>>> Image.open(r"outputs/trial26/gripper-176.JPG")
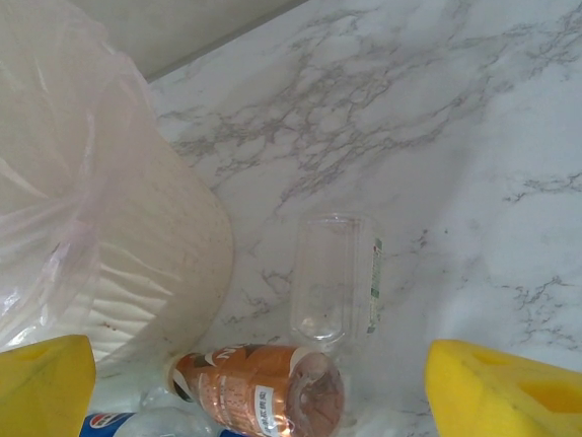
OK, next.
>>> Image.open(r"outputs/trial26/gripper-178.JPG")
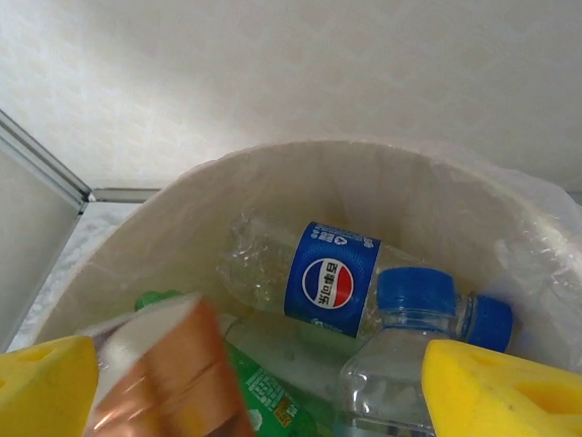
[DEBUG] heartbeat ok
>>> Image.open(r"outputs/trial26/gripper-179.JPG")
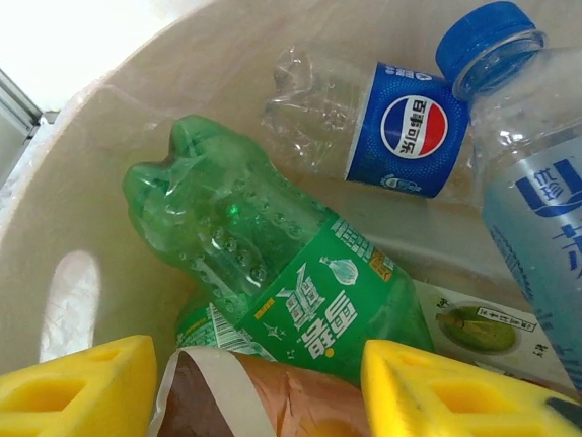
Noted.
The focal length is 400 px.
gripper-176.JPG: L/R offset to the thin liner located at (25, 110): 8.7 cm to the left
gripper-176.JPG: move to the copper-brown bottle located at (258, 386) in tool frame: 0.1 cm to the left, 11.9 cm down and 9.6 cm forward
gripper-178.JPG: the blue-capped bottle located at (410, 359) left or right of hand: right
